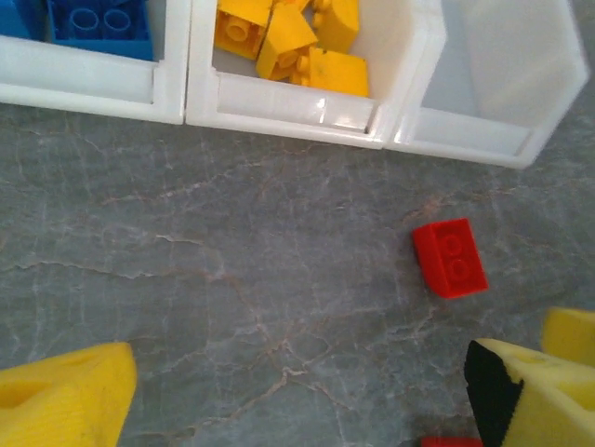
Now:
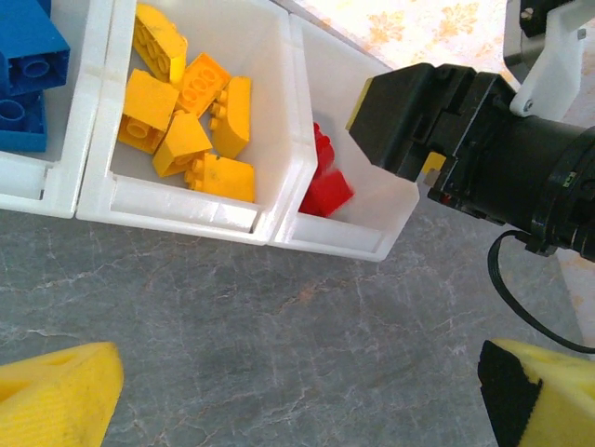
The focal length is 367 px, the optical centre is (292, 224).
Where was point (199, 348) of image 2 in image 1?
[316, 260]
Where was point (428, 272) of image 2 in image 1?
[588, 185]
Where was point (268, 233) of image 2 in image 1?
[386, 133]
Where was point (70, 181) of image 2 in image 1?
[175, 80]
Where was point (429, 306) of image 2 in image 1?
[590, 226]
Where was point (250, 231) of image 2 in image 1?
[365, 132]
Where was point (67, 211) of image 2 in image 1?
[177, 116]
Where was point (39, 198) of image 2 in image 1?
[150, 103]
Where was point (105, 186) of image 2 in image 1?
[209, 85]
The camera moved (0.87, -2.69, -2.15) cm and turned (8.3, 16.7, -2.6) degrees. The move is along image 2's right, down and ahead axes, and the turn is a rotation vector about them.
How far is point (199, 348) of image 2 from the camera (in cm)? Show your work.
Same point in image 1: (316, 260)
Lens distortion: small
Corrected for the turn = (316, 260) rotated by (-8.3, -16.7, 2.6) degrees = (204, 315)
Parallax in y = 315 - 348 = -33 px
Pixels from centre = 315 - 224 = 91 px
Depth = (focal length * move down - pixels from centre * move ahead) / parallax = (367 * (-2.69) - 91 * (-2.15)) / (-33) = (-987.23 - (-195.65)) / (-33) = -791.58 / (-33) = 24.0 cm
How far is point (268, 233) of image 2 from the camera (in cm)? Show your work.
Same point in image 1: (386, 133)
Lens distortion: small
Corrected for the turn = (386, 133) rotated by (-8.3, -16.7, 2.6) degrees = (279, 192)
Parallax in y = 192 - 233 = -41 px
Pixels from centre = 192 - 224 = -32 px
Depth = (focal length * move down - pixels from centre * move ahead) / parallax = (367 * (-2.69) - (-32) * (-2.15)) / (-41) = (-987.23 - 68.8) / (-41) = -1056.03 / (-41) = 25.8 cm
